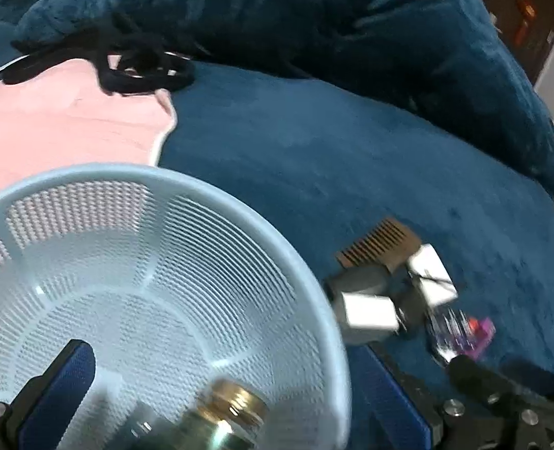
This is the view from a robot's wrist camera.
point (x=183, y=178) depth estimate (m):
0.194
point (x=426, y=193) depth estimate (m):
0.425
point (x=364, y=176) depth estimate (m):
0.405
